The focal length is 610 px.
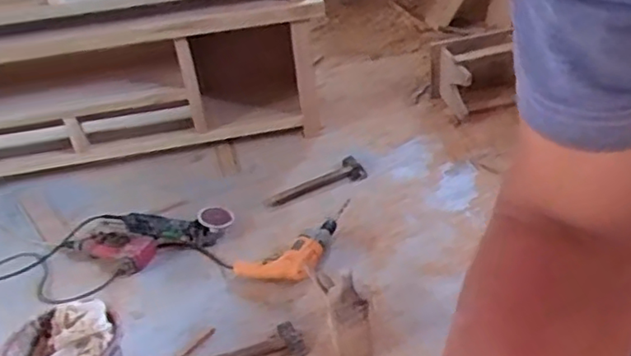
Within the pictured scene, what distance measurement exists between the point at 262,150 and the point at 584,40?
6.041ft

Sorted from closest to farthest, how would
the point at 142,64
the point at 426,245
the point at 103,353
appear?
the point at 103,353 → the point at 426,245 → the point at 142,64

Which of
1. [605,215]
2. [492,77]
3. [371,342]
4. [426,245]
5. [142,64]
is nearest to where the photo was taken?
[605,215]

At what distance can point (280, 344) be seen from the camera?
136.4cm

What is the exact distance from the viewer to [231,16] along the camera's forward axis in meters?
1.757

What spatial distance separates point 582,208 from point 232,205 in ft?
5.966

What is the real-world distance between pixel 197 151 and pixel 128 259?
0.493 metres

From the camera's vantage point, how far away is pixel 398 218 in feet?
5.663

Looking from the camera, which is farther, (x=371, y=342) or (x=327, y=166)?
(x=327, y=166)

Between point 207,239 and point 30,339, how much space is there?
0.541 m

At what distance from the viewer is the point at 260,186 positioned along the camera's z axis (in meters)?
2.064

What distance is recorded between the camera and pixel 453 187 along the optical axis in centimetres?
184.9

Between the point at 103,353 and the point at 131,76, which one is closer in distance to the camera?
the point at 103,353

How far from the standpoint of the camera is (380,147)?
2.087 m

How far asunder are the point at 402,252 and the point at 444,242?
11.8 cm

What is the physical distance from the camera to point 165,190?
1.966 metres

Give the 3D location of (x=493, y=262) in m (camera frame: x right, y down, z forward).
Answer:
(0.093, 0.044, 0.312)

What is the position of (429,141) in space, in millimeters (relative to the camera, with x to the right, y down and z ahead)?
(393, -125, 2084)

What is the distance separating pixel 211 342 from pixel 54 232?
732 millimetres

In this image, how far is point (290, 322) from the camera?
141.9 cm

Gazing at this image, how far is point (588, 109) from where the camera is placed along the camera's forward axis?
0.256 metres

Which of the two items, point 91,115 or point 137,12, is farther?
point 91,115

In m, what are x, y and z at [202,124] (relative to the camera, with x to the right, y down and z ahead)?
(-0.393, -0.184, 2.155)
